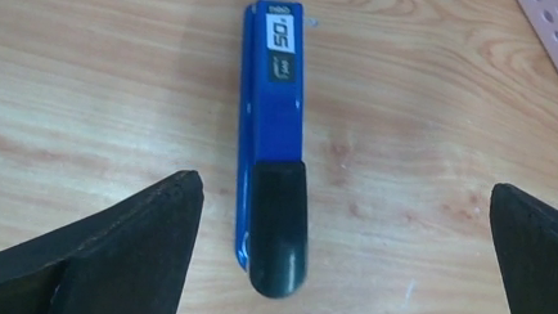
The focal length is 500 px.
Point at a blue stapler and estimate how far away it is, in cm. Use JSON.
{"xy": [270, 212], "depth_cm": 23.2}
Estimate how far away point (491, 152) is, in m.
0.320
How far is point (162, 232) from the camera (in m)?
0.119
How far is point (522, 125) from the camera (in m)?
0.324
